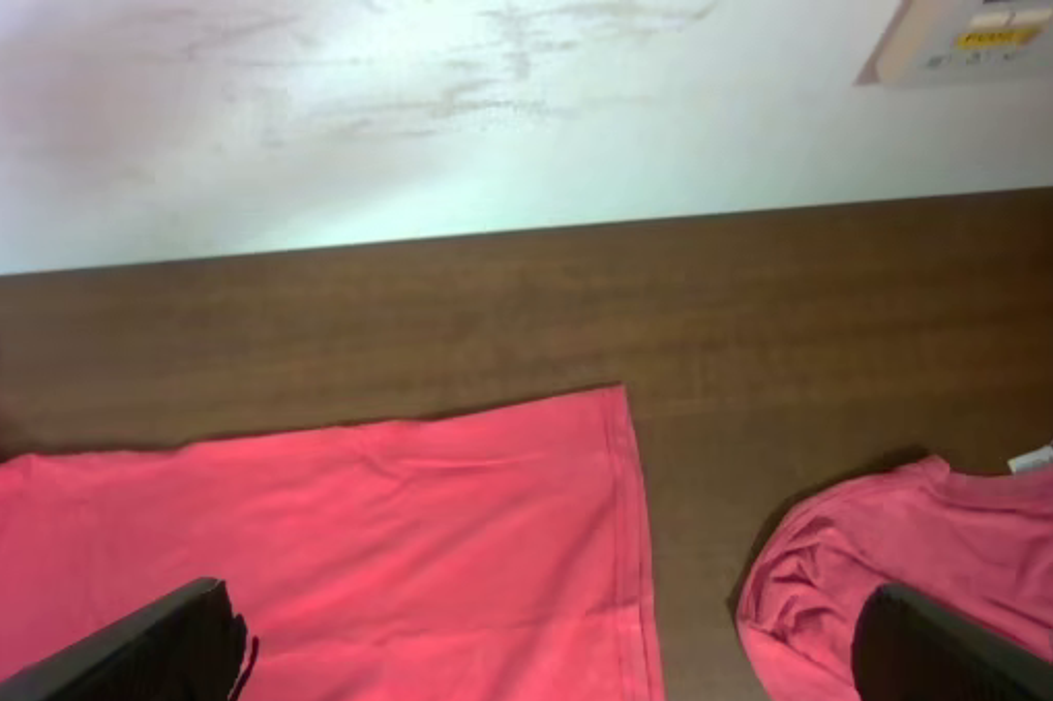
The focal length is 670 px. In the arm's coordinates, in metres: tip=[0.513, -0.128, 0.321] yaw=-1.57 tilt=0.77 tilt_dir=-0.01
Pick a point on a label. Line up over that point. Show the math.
Label: pixel (1010, 38)
Spot straight below the gripper: (541, 611)
Error right in the image ~ 0.230 m
Error up in the image ~ 0.270 m
Image right, in the arm's axes = (cos(yaw), sin(yaw)) = (cos(-1.57), sin(-1.57)) = (0.001, -1.000)
Image up, in the arm's axes = (-sin(yaw), cos(yaw)) = (1.000, 0.001)
Move = error right * image right + error up * image up = 0.230 * (0.001, -1.000) + 0.270 * (1.000, 0.001) = (0.270, -0.230) m
Target = tip + move = (0.513, -0.128) + (0.270, -0.230) = (0.783, -0.358) m
Length of the move = sqrt(0.270**2 + (-0.230)**2) = 0.355 m
Already lined up (within 0.02 m)? 0.355 >= 0.02, so no
